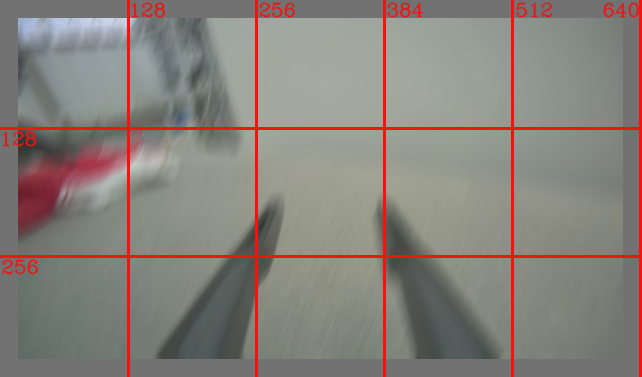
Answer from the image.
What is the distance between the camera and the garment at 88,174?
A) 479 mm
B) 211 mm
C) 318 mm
C) 318 mm
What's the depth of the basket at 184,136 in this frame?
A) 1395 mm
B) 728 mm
A) 1395 mm
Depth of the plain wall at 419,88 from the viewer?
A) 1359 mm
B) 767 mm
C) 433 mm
C) 433 mm
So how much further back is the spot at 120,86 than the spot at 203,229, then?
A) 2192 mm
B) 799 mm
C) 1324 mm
A) 2192 mm
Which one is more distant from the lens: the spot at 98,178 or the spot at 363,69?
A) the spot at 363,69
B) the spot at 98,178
A) the spot at 363,69
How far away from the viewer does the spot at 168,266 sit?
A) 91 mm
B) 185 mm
B) 185 mm
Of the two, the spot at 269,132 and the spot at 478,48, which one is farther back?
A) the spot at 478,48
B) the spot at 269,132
B) the spot at 269,132
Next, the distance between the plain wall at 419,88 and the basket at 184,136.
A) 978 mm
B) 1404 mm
B) 1404 mm
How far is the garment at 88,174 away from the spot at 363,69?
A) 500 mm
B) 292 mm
A) 500 mm
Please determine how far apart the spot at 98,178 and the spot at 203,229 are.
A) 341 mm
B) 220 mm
B) 220 mm
